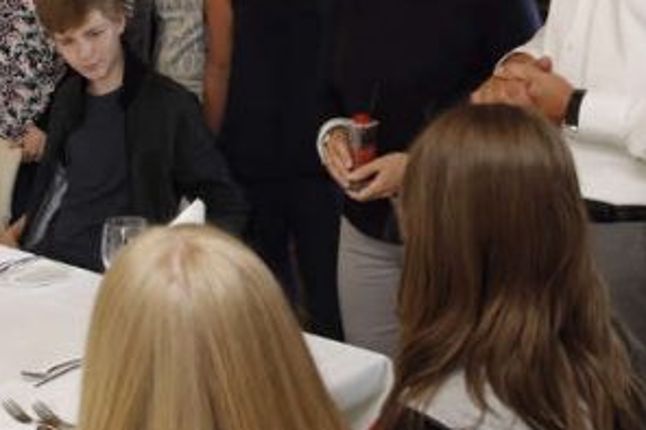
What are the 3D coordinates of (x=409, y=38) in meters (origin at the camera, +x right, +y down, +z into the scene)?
(0.18, -0.36, 2.41)

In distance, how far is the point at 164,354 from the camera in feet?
3.13

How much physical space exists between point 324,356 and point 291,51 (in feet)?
4.25

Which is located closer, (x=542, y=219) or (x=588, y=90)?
(x=542, y=219)

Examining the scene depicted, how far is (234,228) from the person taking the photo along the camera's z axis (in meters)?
2.53

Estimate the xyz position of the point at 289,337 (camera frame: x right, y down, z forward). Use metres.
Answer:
(-0.03, 0.10, 0.99)

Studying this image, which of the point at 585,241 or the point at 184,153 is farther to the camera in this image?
the point at 184,153

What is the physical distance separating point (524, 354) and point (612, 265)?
673mm

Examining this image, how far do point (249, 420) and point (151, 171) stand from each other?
5.50ft

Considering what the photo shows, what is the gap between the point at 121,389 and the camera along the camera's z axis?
970mm

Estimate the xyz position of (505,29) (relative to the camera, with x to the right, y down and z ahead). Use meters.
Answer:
(0.37, -0.38, 2.42)

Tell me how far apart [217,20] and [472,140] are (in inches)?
72.5

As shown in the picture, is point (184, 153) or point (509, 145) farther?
point (184, 153)

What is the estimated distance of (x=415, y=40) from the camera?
240cm

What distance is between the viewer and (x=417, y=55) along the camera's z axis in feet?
7.89

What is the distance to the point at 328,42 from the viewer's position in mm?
2576

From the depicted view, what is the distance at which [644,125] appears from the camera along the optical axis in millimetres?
1815

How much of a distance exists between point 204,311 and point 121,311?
0.25 ft

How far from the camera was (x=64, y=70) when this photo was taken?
3426mm

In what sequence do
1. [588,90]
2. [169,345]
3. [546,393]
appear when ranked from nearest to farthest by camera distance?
[169,345] < [546,393] < [588,90]

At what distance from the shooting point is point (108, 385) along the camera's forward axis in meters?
0.98

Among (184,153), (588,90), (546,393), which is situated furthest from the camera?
(184,153)

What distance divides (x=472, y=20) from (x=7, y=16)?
5.15ft
